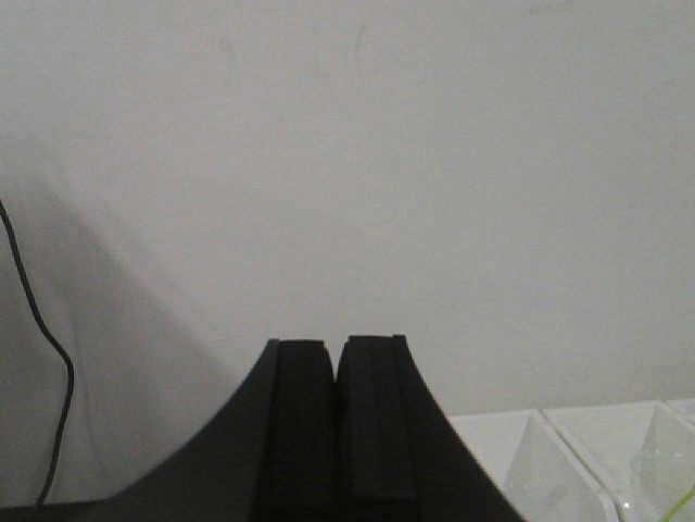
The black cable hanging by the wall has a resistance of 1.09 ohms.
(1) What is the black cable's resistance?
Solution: The black cable's resistance is 1.09 ohms.
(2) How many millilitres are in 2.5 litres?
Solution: There are 2,500 millilitres in 2.5 litres.
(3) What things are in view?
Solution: A pale wall, a black cable, white open bins with something thin and yellow-green at the edge of one, and the dark gripper fingers.
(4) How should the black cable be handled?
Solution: Move it gently, without yanking or sharply bending it.
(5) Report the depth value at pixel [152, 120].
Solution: Estimated at 27.1 inches.
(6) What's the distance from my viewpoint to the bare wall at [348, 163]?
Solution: Its depth is about 27.7 inches.
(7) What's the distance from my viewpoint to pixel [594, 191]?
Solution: It's roughly 28.2 inches from the lens.
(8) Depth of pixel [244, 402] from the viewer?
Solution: Depth: 3.5 inches.
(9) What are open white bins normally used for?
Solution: Holding and sorting items
